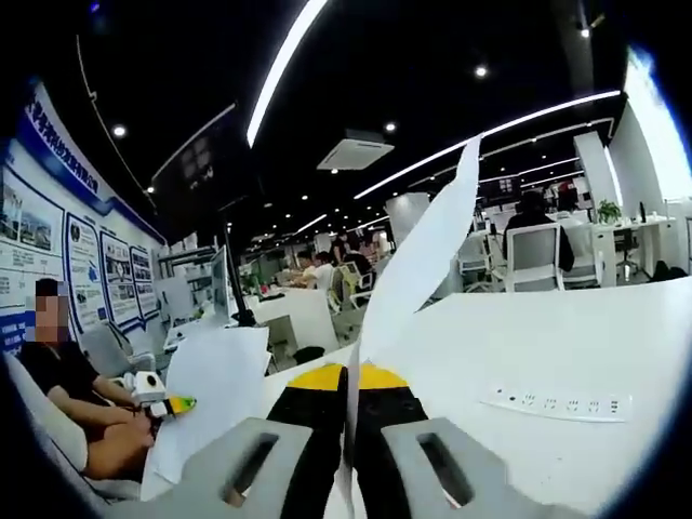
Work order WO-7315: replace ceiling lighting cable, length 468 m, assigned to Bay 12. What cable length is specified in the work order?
468 m

How much distance lies between the surface at (369, 236) and the surface at (319, 327), point to point? [m] Format: JSON
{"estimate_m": 3.54}

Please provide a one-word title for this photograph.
Office

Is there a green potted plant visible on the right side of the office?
Yes, a green plant stands on a desk on the right side.

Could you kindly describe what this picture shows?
The picture shows a wide-angle view of a busy open-plan office with a dark ceiling, in which a gripper in the foreground holds a white sheet above a white table while a seated person on the left holds a small device.

What's the as-the-crow-flies distance from the sheet at (216, 378) to the surface at (292, 316)? [m] Format: JSON
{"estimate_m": 1.82}

Tell me the distance from the camera to the sheet at (216, 378). [m] Format: JSON
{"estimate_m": 0.26}

